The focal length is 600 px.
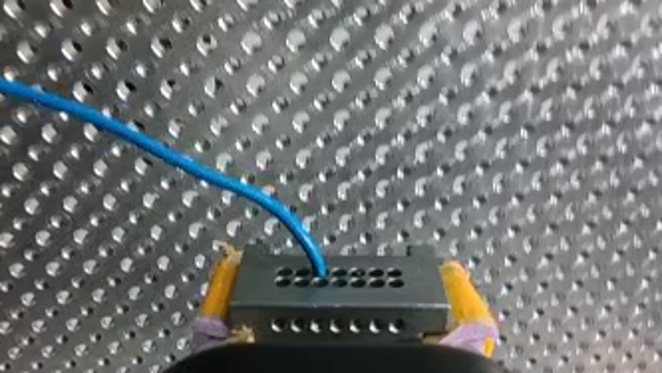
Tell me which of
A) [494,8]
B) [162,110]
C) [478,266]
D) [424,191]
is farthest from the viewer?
[478,266]

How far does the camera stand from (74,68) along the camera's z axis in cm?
26.4

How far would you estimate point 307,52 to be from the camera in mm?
262

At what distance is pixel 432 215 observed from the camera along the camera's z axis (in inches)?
11.89

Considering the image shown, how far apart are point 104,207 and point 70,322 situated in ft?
0.270

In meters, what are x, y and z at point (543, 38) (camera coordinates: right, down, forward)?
(0.092, -0.064, 0.261)

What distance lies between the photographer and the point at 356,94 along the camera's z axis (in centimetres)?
27.2

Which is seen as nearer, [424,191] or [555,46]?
[555,46]

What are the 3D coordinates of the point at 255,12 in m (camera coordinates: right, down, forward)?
(-0.032, -0.074, 0.254)

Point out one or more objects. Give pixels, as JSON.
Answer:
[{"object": "blue cable", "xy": [136, 139]}, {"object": "rigid connector", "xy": [346, 304]}]

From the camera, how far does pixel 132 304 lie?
32.6 cm

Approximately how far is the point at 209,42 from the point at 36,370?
223mm

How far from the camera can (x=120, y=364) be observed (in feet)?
1.136

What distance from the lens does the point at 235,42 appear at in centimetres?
26.0

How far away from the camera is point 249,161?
11.30 inches

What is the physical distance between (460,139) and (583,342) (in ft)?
0.497

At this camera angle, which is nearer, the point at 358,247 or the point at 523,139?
the point at 523,139

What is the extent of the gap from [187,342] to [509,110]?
0.215 metres
